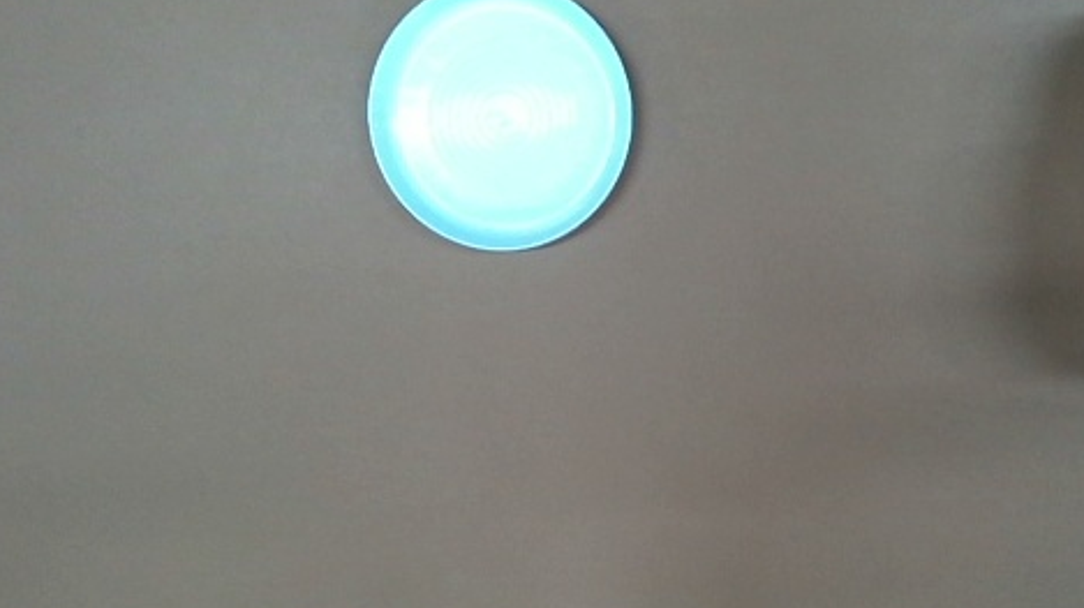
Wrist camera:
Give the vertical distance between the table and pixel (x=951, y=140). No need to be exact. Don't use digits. zero centimetres
